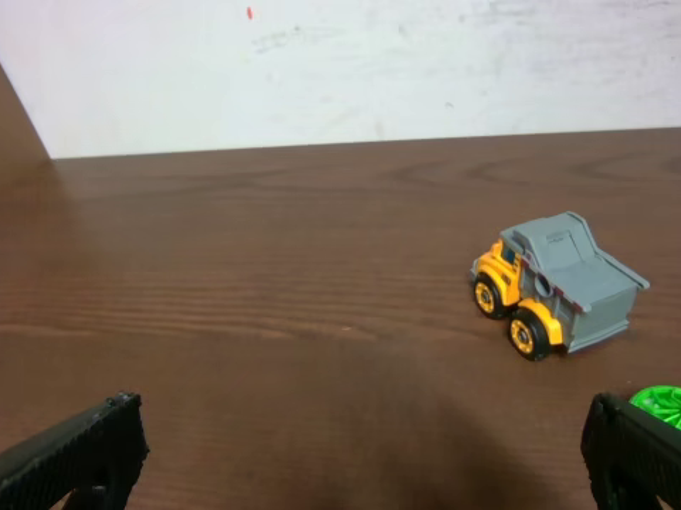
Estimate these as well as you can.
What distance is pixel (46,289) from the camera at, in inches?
16.8 inches
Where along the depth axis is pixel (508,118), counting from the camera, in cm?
56.3 centimeters
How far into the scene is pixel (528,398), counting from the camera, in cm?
27.2 centimeters
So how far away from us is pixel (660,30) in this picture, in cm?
48.2 centimeters
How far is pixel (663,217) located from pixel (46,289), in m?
0.563 meters
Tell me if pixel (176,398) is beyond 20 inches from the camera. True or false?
false
